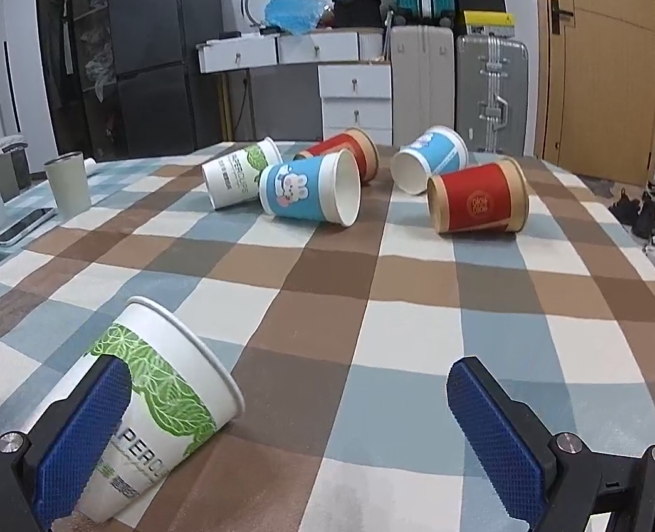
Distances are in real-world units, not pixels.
### Compute the norm of the vector from the point at (417,339) to the point at (341,160).
Around 19.4 cm.

### Compute the norm of the vector from the point at (214,64) to the point at (331,79).
Around 62.8 cm.

### Compute the norm of the vector from the point at (329,497) to the point at (254,410).
Around 6.3 cm.

